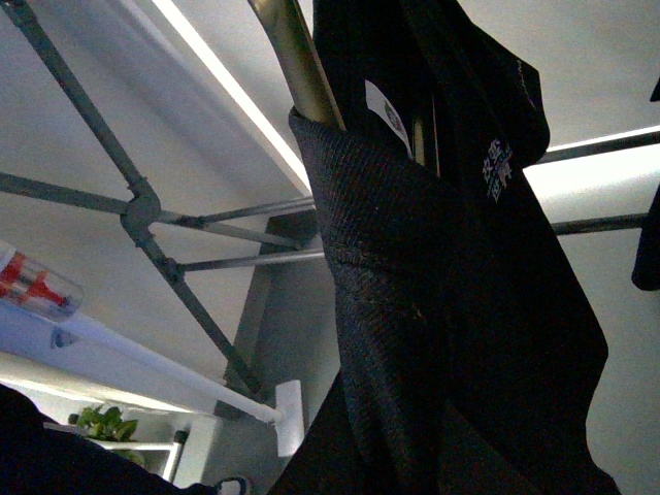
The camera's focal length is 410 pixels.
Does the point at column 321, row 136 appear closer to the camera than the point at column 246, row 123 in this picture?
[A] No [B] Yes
[B] Yes

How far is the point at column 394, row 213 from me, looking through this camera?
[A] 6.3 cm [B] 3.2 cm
[A] 6.3 cm

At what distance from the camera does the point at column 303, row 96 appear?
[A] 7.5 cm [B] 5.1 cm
[A] 7.5 cm

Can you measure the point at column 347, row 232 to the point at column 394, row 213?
0.8 cm

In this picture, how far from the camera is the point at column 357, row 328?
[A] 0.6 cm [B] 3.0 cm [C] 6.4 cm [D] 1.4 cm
[C] 6.4 cm

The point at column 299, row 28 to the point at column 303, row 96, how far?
1.3 cm

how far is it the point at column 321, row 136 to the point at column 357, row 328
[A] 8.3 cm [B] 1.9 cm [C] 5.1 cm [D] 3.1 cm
[D] 3.1 cm

